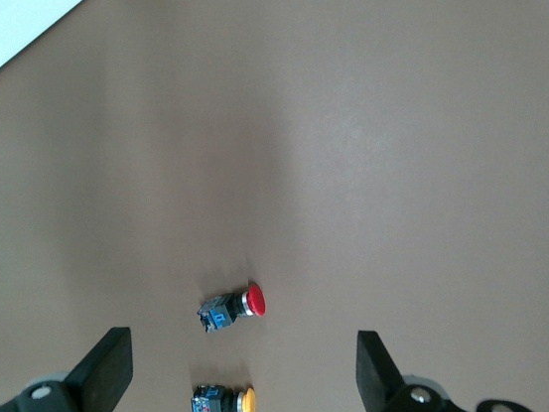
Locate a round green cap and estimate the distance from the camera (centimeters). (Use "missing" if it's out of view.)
missing
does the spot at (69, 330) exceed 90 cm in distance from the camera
no
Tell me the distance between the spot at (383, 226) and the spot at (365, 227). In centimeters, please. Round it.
2
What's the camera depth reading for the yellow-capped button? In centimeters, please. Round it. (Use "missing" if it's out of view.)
50
